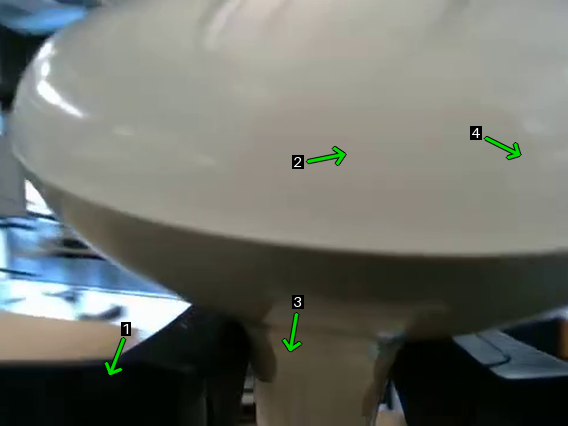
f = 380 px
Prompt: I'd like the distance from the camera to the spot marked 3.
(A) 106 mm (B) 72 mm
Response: (B)

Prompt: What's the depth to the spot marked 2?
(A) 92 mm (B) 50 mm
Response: (B)

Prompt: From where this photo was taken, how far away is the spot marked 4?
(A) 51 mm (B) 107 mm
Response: (A)

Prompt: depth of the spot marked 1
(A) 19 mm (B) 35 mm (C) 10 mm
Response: (B)

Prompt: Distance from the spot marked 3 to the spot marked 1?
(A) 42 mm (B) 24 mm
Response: (A)

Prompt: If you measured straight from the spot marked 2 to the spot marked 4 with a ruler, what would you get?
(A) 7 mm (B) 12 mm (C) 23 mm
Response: (C)

